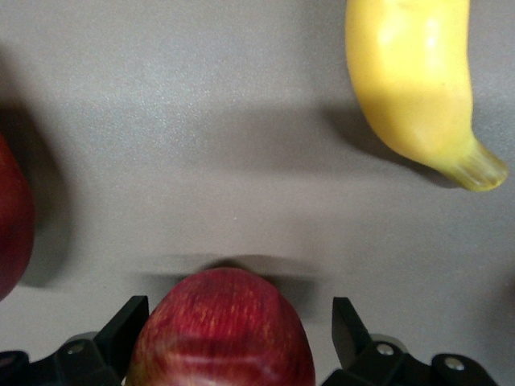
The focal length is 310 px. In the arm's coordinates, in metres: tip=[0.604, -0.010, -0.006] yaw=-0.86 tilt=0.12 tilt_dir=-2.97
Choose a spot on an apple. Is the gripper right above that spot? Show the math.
Apple: at (224, 329)
Spot straight below the gripper: (240, 313)
Offset right in the image ≈ 0.002 m
Offset up in the image ≈ 0.025 m (measured in the arm's xy plane; from this camera angle, the point appears below the landing spot)
Image right, in the arm's axes = (cos(yaw), sin(yaw)) = (cos(-0.86), sin(-0.86)) = (0.652, -0.758)
Image up, in the arm's axes = (-sin(yaw), cos(yaw)) = (0.758, 0.652)
Move = offset right × image right + offset up × image up = 0.002 × (0.652, -0.758) + 0.025 × (0.758, 0.652) = (0.020, 0.015) m
Target = tip + move = (0.604, -0.010) + (0.020, 0.015) = (0.624, 0.005) m
Length of the move = √(0.020² + 0.015²) = 0.025 m
Lined up (within 0.02 m)? 0.025 ≥ 0.02, so no
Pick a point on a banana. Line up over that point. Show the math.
Banana: at (406, 54)
Spot straight below the gripper: (240, 313)
Offset right in the image ≈ 0.063 m
Offset up in the image ≈ 0.118 m
Image right, in the arm's axes = (cos(yaw), sin(yaw)) = (cos(-0.86), sin(-0.86)) = (0.652, -0.758)
Image up, in the arm's axes = (-sin(yaw), cos(yaw)) = (0.758, 0.652)
Move = offset right × image right + offset up × image up = 0.063 × (0.652, -0.758) + 0.118 × (0.758, 0.652) = (0.131, 0.029) m
Target = tip + move = (0.604, -0.010) + (0.131, 0.029) = (0.735, 0.019) m
Length of the move = √(0.131² + 0.029²) = 0.134 m
Already lined up (within 0.02 m)? 0.134 ≥ 0.02, so no
